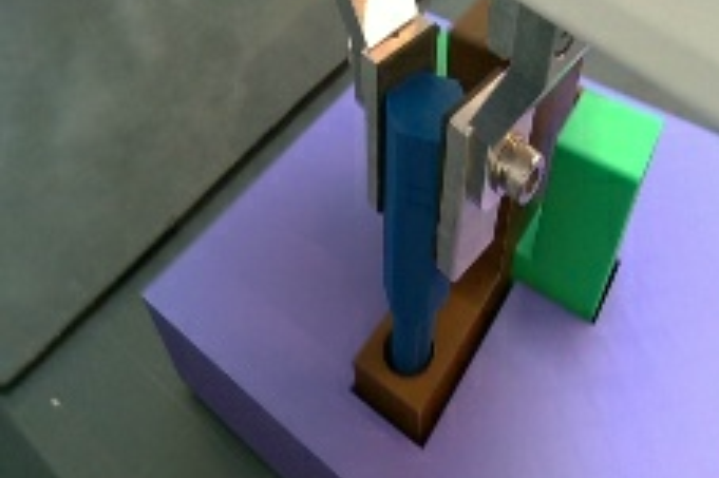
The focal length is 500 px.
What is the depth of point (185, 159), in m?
0.317
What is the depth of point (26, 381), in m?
0.262
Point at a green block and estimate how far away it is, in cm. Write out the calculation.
Location: (571, 242)
Opposite edges: (548, 190), (628, 220)
Size in the image = √((628 − 548)² + (220 − 190)²) = 85 px
Real size ≈ 2.9 cm
Depth = focal length × real size / size in the image = 500 × 2.9 / 85 = 17.1 cm
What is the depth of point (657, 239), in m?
0.225
